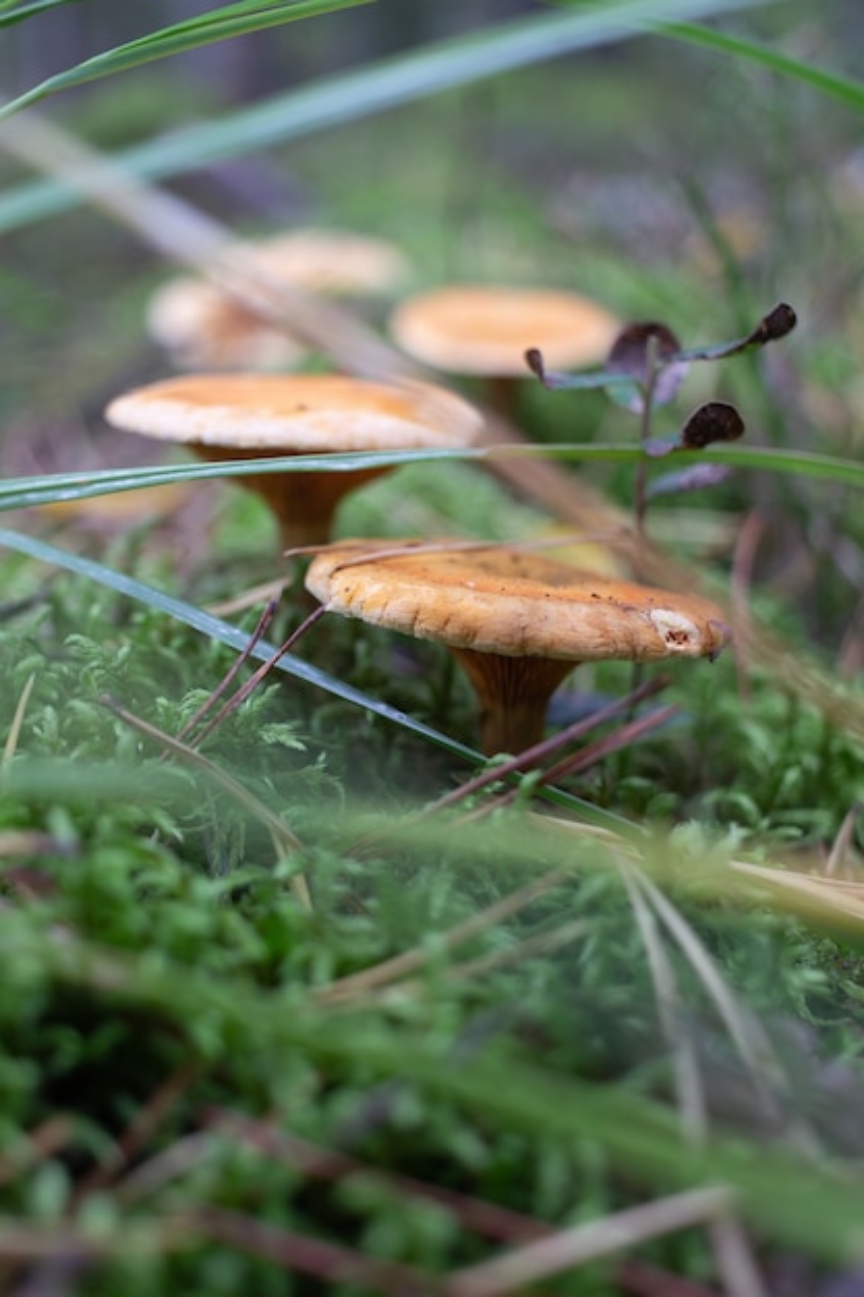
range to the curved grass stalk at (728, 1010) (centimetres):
16.7
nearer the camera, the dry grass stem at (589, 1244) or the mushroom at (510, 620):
dry grass stem
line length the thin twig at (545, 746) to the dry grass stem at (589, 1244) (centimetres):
6.6
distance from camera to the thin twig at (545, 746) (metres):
0.195
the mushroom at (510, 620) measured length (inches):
2.0
